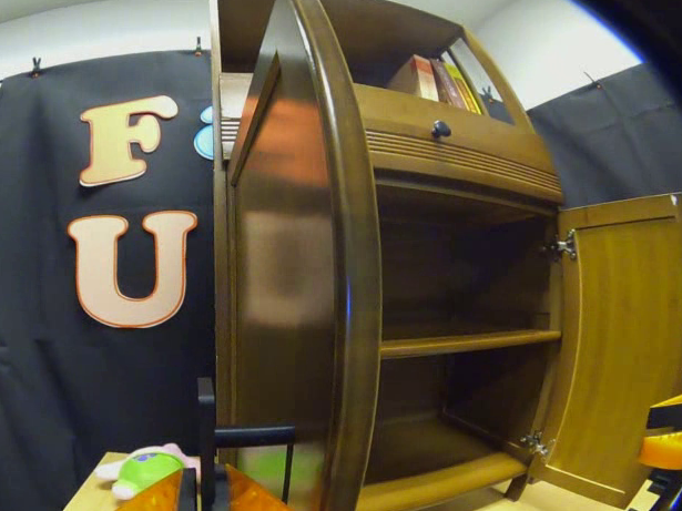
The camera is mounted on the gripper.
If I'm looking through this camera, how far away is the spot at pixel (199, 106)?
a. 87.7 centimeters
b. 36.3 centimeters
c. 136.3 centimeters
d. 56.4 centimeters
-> a. 87.7 centimeters
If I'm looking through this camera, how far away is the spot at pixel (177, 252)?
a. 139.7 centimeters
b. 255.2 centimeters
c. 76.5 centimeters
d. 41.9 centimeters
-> c. 76.5 centimeters
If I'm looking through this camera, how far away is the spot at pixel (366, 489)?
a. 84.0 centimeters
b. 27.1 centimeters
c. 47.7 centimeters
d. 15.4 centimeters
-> c. 47.7 centimeters
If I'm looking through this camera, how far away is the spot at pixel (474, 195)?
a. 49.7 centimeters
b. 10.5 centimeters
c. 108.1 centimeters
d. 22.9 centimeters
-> a. 49.7 centimeters
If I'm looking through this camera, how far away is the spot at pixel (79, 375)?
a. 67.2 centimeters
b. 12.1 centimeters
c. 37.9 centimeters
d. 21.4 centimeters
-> a. 67.2 centimeters
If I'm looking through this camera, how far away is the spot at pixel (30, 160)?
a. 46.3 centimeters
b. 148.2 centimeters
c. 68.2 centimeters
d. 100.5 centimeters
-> c. 68.2 centimeters
